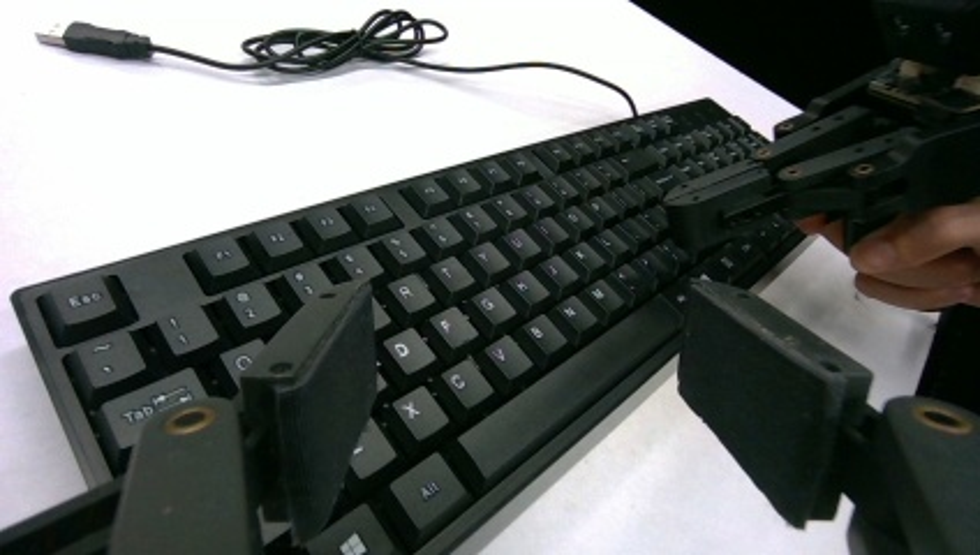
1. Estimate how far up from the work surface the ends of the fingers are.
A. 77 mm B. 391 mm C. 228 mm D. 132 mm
A. 77 mm
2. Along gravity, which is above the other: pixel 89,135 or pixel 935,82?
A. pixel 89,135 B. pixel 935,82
B. pixel 935,82
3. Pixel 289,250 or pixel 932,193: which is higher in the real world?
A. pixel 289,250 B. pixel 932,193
B. pixel 932,193
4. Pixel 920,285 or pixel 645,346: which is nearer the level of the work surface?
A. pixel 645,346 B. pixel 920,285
A. pixel 645,346
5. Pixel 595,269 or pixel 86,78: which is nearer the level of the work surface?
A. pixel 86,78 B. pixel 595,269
A. pixel 86,78
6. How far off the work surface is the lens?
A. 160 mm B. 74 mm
A. 160 mm
